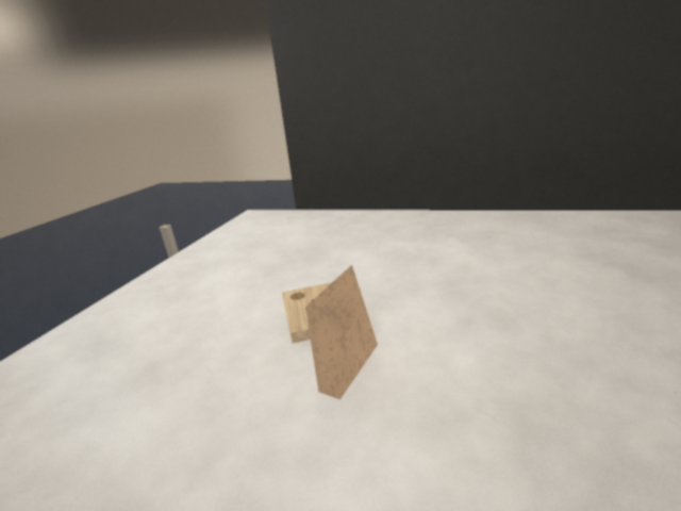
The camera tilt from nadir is 66°.
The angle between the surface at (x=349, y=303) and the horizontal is 76°.
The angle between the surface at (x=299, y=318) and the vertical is 90°.
